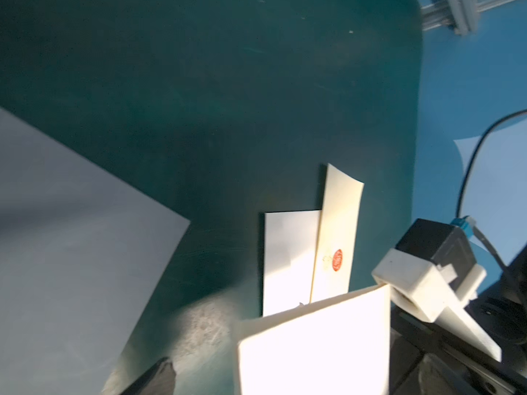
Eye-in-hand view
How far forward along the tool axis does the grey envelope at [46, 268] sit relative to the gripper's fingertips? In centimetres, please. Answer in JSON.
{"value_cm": 3.5}
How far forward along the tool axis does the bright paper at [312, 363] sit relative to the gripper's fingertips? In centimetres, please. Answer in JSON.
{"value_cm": 1.3}
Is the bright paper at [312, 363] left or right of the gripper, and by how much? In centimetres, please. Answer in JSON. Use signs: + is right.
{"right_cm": 0.7}
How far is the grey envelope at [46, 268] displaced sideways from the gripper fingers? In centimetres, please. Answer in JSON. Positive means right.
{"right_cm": -12.3}
